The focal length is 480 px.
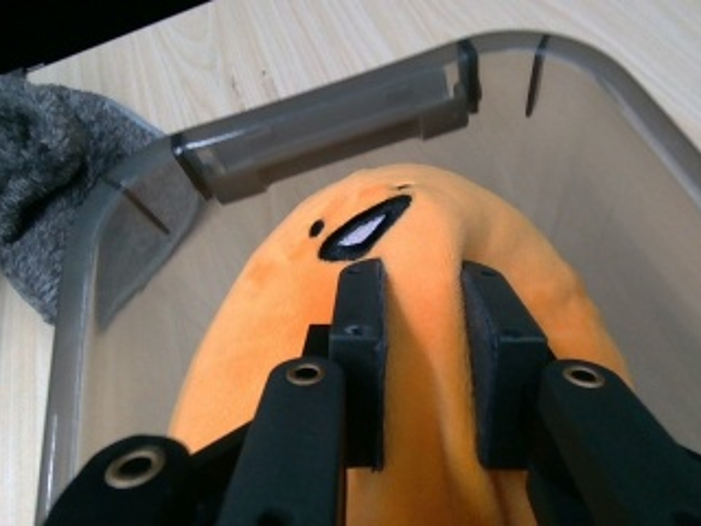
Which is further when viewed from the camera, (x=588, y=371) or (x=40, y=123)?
(x=40, y=123)

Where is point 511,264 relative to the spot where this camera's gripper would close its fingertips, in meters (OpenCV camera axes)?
(0.031, -0.006, 0.019)

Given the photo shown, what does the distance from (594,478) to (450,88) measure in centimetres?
12.9

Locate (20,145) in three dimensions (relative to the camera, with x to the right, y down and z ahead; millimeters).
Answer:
(-206, -73, 304)

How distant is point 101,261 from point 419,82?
11.0cm

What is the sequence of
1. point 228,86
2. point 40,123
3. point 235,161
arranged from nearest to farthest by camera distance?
point 235,161 < point 40,123 < point 228,86

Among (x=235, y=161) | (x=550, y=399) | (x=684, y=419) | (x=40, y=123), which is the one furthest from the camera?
(x=40, y=123)

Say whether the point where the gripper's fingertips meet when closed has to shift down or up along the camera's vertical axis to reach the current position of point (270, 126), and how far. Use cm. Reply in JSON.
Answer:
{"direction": "up", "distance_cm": 4.9}

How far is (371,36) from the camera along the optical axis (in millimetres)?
356

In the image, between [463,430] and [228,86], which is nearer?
[463,430]

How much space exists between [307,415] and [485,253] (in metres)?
0.084

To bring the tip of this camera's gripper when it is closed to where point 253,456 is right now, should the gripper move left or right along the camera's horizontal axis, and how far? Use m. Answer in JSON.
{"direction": "left", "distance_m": 0.024}

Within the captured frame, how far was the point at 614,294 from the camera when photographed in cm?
21.8

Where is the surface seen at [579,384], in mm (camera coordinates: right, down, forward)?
(32, 17, 66)

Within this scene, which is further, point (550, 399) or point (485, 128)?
point (485, 128)

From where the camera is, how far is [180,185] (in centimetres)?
15.6

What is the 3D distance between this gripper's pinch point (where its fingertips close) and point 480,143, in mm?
88

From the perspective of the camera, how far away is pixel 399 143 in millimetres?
167

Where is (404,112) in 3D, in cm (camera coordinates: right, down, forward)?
(1.8, -5.0, 15.7)

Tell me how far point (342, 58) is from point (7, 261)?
253 mm

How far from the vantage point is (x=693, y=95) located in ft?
0.900

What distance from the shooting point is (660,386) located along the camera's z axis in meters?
0.203

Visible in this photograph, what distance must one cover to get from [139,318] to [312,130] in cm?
18.0

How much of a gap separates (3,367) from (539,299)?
29.8cm

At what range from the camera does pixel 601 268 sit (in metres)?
0.216

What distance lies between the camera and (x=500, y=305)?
0.274ft

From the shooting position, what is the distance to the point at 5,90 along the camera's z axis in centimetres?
29.1
